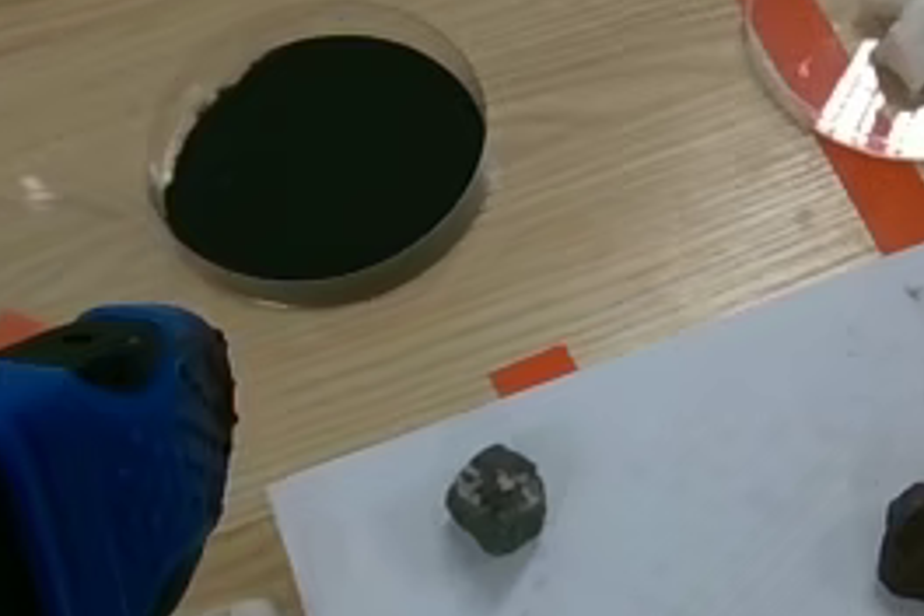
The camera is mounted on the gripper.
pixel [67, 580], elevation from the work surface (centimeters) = 20.8
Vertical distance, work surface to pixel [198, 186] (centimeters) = 0.0
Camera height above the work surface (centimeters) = 29.6
